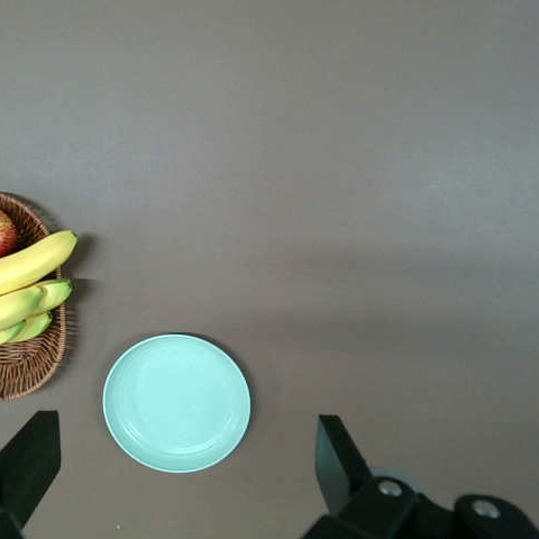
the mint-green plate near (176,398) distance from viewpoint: 60.2 centimetres
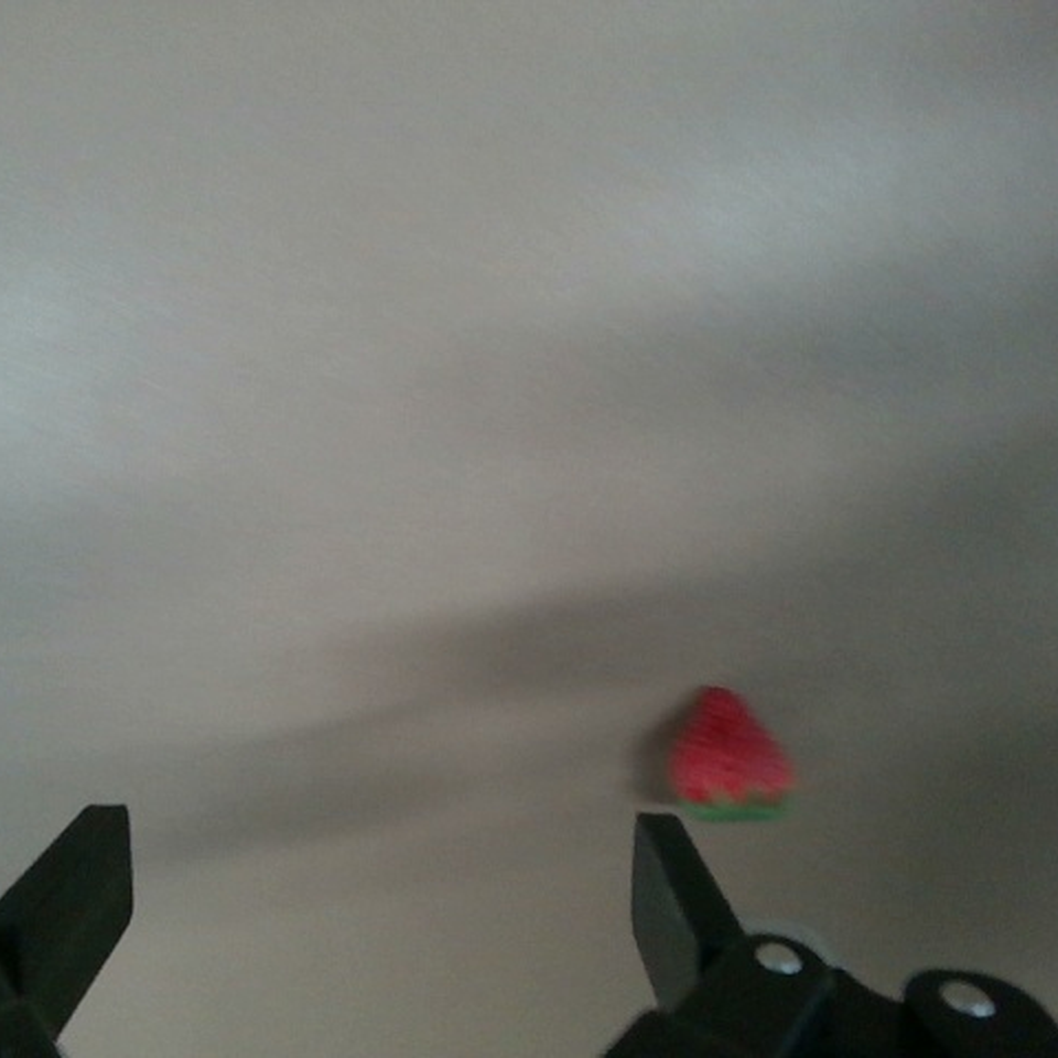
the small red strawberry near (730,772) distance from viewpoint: 23.3 centimetres
